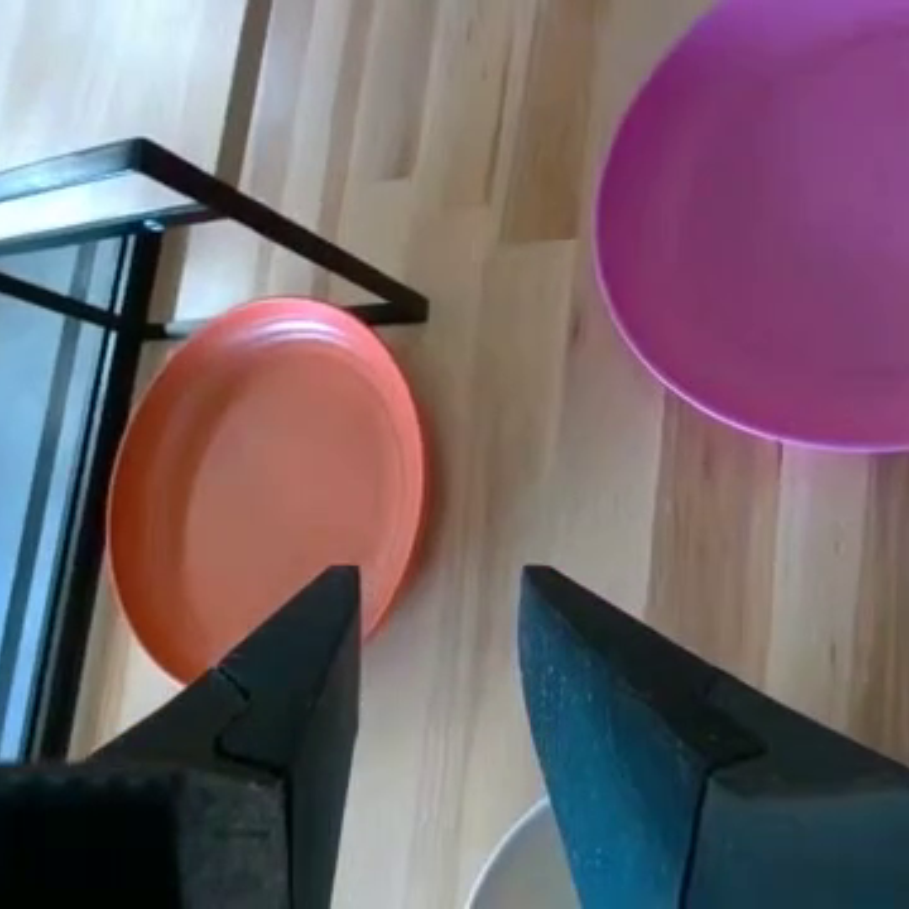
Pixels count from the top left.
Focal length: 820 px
**Question:** Within 4.7 cm, is the end effector aimed at the orange-red plate near (x=271, y=463)?
**Answer:** no

**Question:** How much does the wrist need to advance for the fingertips to be even with the orange-red plate near (x=271, y=463)?
**Answer:** ~30.4 cm

